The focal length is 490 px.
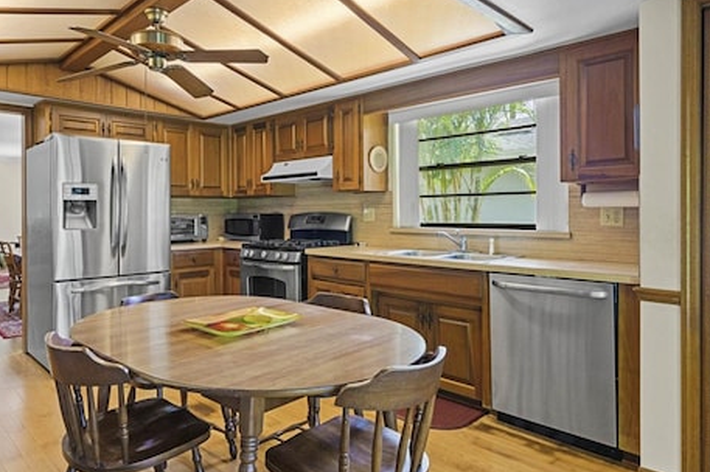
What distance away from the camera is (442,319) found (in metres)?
3.12

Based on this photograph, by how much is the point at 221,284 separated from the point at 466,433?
110 inches

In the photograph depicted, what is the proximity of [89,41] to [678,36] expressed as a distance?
3293 millimetres

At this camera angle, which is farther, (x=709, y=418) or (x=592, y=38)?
(x=592, y=38)

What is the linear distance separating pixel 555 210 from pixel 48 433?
10.6 ft

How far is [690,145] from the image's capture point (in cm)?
217

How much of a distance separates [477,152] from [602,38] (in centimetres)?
116

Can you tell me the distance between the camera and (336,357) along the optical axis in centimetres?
154

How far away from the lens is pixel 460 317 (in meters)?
3.04

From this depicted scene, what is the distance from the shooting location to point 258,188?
4.83m

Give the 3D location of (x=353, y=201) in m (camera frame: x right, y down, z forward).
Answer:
(-0.03, -0.31, 4.32)

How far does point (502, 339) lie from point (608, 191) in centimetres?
98

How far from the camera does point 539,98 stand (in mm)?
3234

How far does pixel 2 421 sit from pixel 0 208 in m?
9.04

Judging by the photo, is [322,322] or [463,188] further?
[463,188]

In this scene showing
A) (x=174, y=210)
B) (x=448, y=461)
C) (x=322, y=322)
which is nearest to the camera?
(x=322, y=322)

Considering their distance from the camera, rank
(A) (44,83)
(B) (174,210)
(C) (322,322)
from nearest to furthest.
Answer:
(C) (322,322)
(A) (44,83)
(B) (174,210)

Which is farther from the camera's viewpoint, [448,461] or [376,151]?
[376,151]

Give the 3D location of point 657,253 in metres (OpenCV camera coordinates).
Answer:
(1.29, 0.07, 2.27)

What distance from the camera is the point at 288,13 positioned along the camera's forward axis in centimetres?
274

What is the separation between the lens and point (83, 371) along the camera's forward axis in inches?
54.1

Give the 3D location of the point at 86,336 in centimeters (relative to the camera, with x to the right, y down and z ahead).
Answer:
(-99, 37, 176)

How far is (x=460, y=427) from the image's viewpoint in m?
2.82
